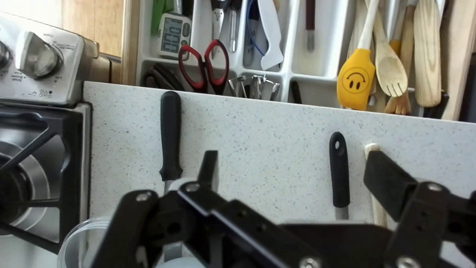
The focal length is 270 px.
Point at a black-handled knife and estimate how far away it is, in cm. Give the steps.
Location: (171, 101)
Edge pixels: (161, 140), (179, 140)
Span in pixels = 179 − 161 = 18 px
Actual span ≈ 2.6 cm
Depth = focal length × actual span ÷ span in pixels = 270 × 2.6 ÷ 18 = 39.0 cm
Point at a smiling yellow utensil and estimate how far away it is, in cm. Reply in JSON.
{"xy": [357, 70], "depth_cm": 51.3}
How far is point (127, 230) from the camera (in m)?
0.090
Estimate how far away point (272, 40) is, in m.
0.528
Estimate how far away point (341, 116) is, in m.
0.430
